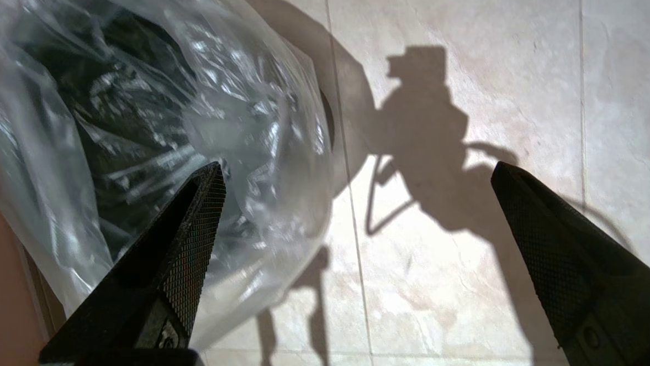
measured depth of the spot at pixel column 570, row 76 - 42.1 centimetres.
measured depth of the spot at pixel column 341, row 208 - 53.0 centimetres.
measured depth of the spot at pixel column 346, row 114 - 50.4 centimetres.
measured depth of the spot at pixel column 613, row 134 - 41.8 centimetres.
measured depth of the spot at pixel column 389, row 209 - 51.2 centimetres.
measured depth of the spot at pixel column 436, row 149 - 48.1 centimetres.
